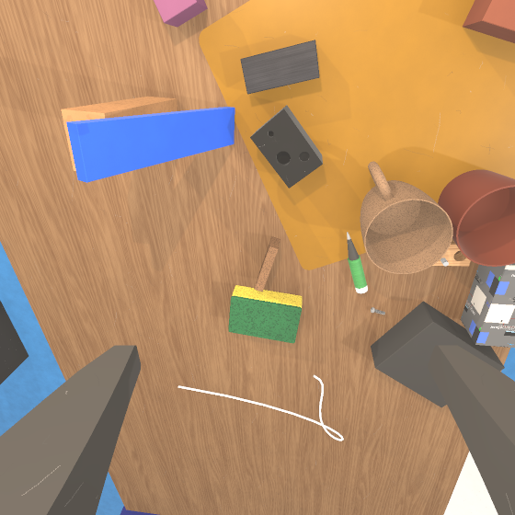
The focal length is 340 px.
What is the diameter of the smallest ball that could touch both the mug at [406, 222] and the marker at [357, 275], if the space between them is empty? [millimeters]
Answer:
22mm
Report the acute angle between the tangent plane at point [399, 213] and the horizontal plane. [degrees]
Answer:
0°
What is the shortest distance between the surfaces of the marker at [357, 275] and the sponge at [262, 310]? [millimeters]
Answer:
79mm
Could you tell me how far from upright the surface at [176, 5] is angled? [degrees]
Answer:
90°
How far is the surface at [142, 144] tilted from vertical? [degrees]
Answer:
21°
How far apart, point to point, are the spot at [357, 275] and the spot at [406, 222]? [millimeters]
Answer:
93mm
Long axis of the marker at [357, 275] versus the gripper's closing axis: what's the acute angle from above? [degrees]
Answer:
70°
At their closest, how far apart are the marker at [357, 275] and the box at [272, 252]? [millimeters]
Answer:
89mm
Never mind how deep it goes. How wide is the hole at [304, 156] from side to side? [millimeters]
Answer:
11mm
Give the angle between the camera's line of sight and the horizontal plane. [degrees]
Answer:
60°
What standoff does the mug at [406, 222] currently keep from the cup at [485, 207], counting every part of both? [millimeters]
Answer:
8mm
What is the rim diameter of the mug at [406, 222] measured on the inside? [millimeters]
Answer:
83mm
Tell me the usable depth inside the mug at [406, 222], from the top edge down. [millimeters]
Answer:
86mm
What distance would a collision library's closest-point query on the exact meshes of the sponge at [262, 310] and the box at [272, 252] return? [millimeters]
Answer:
17mm
